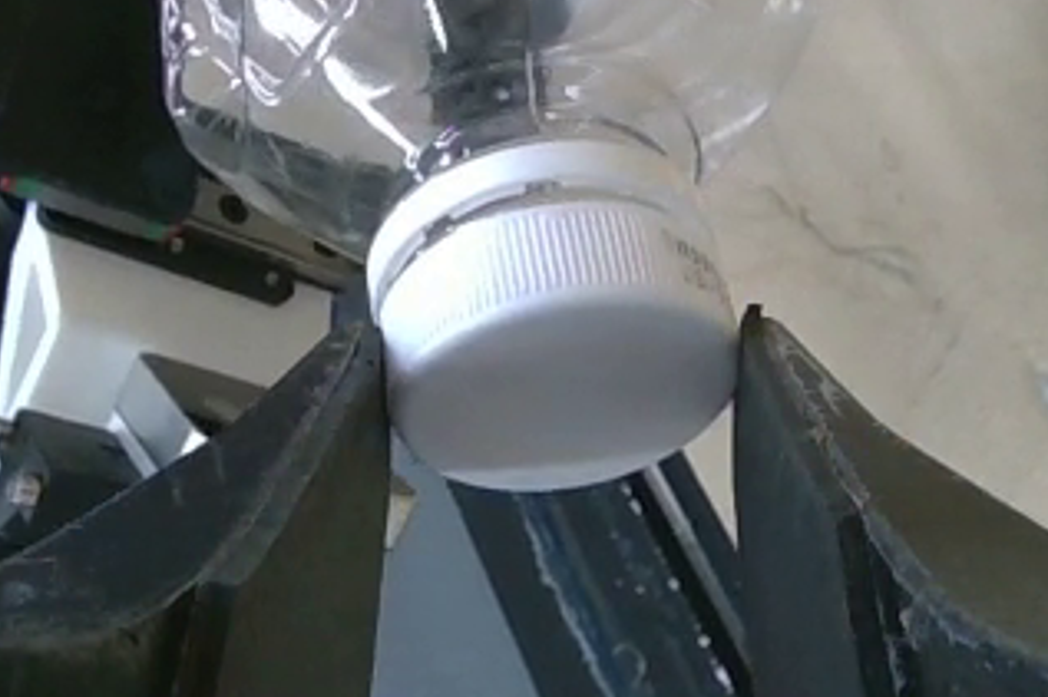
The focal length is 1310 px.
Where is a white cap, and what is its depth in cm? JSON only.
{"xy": [557, 322], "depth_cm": 13.5}
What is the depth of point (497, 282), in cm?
13.5
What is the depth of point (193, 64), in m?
0.180
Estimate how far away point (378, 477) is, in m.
0.094
